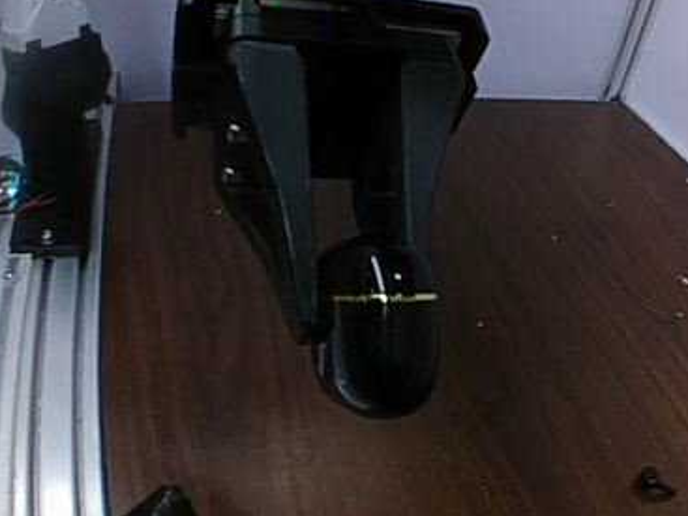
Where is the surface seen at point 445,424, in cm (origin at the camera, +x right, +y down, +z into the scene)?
(6.7, 11.5, 42.3)

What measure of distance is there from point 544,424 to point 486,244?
19.6cm

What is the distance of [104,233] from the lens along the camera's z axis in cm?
52.0

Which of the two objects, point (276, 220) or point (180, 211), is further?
point (180, 211)

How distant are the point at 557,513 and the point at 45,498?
31.7 cm

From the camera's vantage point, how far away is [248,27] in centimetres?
16.8

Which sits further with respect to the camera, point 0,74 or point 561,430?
point 0,74

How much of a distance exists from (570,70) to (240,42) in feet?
2.709

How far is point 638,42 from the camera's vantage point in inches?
33.31

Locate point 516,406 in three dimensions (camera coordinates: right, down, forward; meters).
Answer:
(0.121, 0.108, 0.438)

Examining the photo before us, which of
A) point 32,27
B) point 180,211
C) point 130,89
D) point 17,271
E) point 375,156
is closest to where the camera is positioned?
point 375,156

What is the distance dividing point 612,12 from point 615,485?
0.701 m

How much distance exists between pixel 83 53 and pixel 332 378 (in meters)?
0.414

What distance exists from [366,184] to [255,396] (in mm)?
253

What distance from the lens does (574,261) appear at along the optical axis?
570 mm

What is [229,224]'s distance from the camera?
21.61 inches

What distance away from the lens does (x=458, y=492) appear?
38.2 cm

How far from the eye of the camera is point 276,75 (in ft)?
0.542

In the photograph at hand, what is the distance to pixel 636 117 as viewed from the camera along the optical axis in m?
0.826

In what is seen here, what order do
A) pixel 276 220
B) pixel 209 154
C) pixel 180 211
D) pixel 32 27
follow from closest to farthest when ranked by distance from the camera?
pixel 276 220, pixel 32 27, pixel 180 211, pixel 209 154

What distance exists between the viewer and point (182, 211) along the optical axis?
1.817 feet

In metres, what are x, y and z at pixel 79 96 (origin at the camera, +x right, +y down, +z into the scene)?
(-0.218, -0.124, 0.477)

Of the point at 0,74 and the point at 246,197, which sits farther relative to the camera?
the point at 0,74
